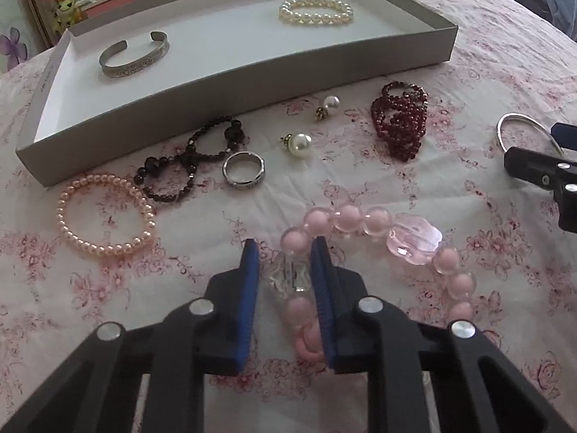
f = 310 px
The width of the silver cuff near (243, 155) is 22 millimetres.
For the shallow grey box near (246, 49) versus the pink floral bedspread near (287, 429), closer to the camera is the pink floral bedspread.
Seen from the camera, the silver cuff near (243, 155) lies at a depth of 160 millimetres.
